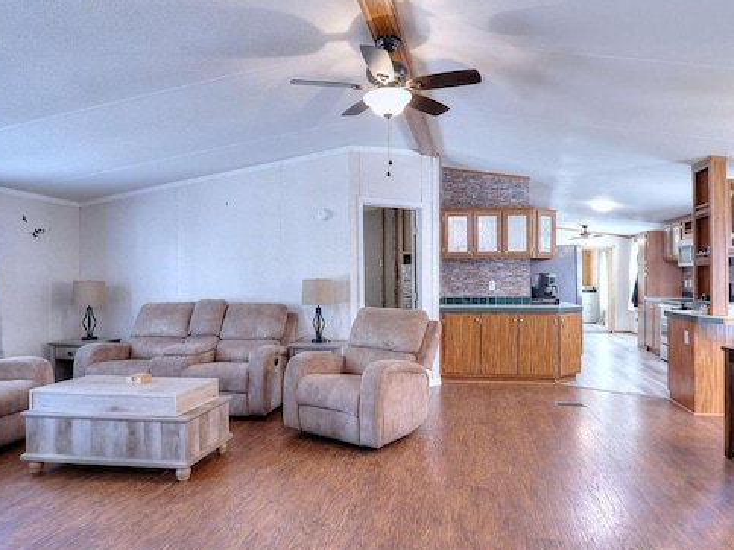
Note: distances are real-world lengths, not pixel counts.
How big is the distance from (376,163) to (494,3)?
10.1 ft

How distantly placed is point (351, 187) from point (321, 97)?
4.98ft

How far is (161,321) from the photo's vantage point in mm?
5130

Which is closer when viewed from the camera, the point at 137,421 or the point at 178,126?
the point at 137,421

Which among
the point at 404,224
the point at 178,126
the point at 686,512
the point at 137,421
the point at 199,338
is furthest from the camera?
the point at 404,224

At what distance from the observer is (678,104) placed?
10.4 ft

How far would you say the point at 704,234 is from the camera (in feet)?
14.5

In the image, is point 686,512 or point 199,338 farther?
point 199,338

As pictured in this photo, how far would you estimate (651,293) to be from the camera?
25.7ft

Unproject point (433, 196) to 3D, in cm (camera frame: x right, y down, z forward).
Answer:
(79, -91, 559)

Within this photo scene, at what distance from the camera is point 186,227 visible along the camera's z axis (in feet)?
19.1

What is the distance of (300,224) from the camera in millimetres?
5404

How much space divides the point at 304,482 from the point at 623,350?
22.4 ft

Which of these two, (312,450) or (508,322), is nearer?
(312,450)

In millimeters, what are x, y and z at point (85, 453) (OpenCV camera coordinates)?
(-1748, 1120, 3090)

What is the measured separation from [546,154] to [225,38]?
3.42 metres

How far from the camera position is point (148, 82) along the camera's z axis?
10.4ft

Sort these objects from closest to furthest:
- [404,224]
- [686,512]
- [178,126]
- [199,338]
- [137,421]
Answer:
[686,512]
[137,421]
[178,126]
[199,338]
[404,224]

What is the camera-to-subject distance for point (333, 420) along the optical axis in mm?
3493

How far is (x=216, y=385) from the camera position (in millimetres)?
3502

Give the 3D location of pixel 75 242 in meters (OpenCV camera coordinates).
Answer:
(-3.56, -0.39, 6.14)

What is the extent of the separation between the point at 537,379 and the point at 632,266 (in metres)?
5.86

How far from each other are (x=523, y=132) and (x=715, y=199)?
182 centimetres
